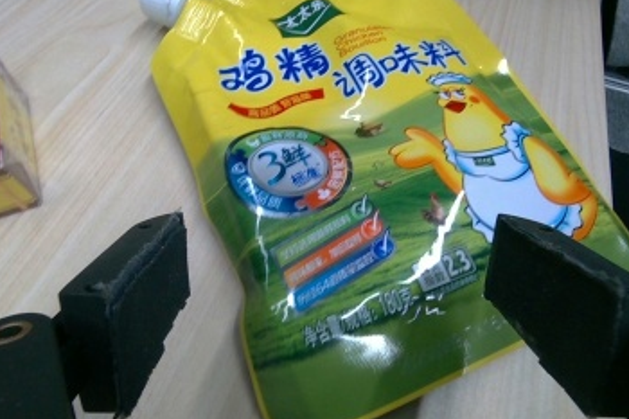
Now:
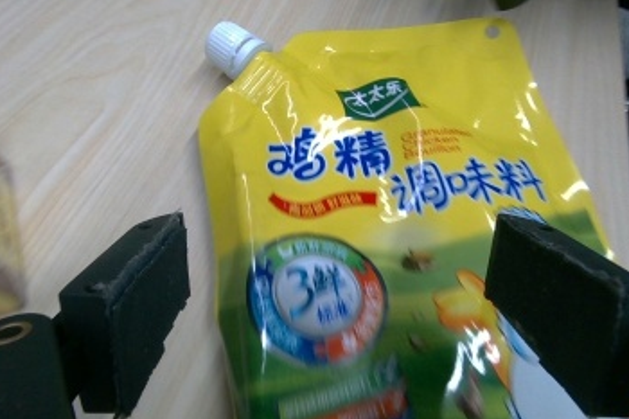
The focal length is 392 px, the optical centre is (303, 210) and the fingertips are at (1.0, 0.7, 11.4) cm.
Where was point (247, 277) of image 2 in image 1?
[223, 165]
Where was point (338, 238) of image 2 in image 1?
[297, 126]
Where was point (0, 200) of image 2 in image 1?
[19, 116]
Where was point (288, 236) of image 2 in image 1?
[253, 132]
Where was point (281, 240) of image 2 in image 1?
[247, 135]
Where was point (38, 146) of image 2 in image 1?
[53, 81]
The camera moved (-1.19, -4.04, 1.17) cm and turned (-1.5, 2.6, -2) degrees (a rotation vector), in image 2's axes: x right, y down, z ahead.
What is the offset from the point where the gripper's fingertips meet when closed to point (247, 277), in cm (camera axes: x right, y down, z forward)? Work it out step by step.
Same point in image 1: (223, 165)
Lens distortion: small
With the camera's turn undone = (223, 165) rotated by (1.5, -2.6, 2) degrees = (206, 151)
Parallax in y = 151 - 277 = -126 px
Pixels from centre = 151 - 210 = -59 px
Depth = (focal length · move down - pixels from centre · move ahead) / parallax = (392 · (-4.04) - (-59) · 1.17) / (-126) = (-1583.68 - (-69.03)) / (-126) = -1514.65 / (-126) = 12.0 cm
Right of the camera = (x - centre x) · depth / focal length = (247 - 303) · 12.0 / 392 = -1.7 cm
Down from the camera = (y - centre y) · depth / focal length = (277 - 210) · 12.0 / 392 = 2.1 cm
From the fingertips = (right, down, depth) - fingertips = (-1.7, 2.1, 12.0) - (1.0, 0.7, 11.4) = (-2.7, 1.4, 0.6) cm
Would the fingertips close on that exact spot? maybe
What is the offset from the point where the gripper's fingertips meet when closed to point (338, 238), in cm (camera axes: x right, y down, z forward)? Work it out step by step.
Same point in image 1: (297, 126)
Lens distortion: small
With the camera's turn undone = (297, 126) rotated by (1.5, -2.6, 2) degrees = (282, 115)
Parallax in y = 115 - 238 = -123 px
Pixels from centre = 115 - 210 = -95 px
Depth = (focal length · move down - pixels from centre · move ahead) / parallax = (392 · (-4.04) - (-95) · 1.17) / (-123) = (-1583.68 - (-111.15)) / (-123) = -1472.53 / (-123) = 12.0 cm
Right of the camera = (x - centre x) · depth / focal length = (338 - 303) · 12.0 / 392 = 1.1 cm
Down from the camera = (y - centre y) · depth / focal length = (238 - 210) · 12.0 / 392 = 0.9 cm
From the fingertips = (right, down, depth) - fingertips = (1.1, 0.9, 12.0) - (1.0, 0.7, 11.4) = (0.1, 0.2, 0.6) cm
Would the fingertips close on that exact spot? maybe
